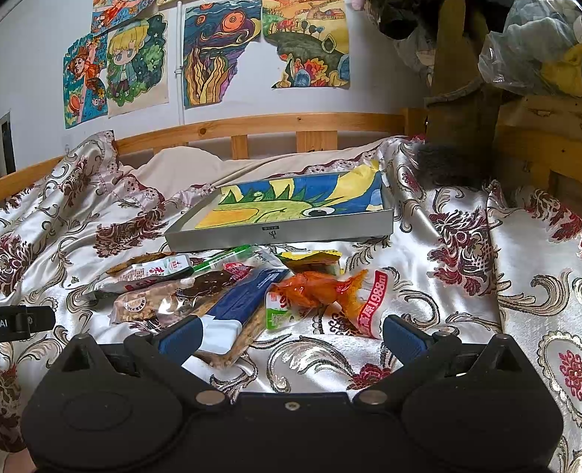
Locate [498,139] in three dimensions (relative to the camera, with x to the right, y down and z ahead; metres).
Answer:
(0.368, -0.179, 0.373)

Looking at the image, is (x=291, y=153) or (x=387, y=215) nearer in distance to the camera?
(x=387, y=215)

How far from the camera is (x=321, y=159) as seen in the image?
2.258ft

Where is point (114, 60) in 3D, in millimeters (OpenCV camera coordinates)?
(-637, -647, 702)

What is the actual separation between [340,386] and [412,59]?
2.289ft

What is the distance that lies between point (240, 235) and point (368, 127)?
56.5 centimetres

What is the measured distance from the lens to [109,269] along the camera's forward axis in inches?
14.26

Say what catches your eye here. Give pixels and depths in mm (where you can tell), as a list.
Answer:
- shallow grey tray (282,234): 383 mm
- orange packet (316,290): 234 mm
- clear-wrapped grain bar (141,306)
- plastic bag (531,42)
- wooden bed rail (275,122): 755 mm

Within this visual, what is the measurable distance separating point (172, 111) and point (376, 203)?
73.1cm

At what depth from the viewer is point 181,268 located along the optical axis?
343 millimetres

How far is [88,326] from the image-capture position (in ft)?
0.767

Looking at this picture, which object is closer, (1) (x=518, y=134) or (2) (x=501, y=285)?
(2) (x=501, y=285)

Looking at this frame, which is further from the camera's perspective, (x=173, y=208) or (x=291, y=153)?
(x=291, y=153)

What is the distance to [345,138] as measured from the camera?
2.536ft

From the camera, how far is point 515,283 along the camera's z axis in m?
0.187

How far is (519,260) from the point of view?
0.670 ft

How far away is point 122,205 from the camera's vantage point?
55.0cm

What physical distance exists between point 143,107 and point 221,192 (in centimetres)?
50.3
